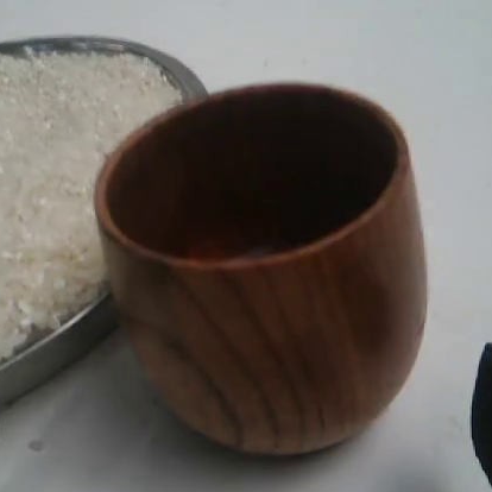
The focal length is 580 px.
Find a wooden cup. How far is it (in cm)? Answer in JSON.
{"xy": [257, 210], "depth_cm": 17.6}
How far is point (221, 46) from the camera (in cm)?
34.9
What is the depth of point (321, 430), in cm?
13.7
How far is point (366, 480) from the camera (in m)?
0.152
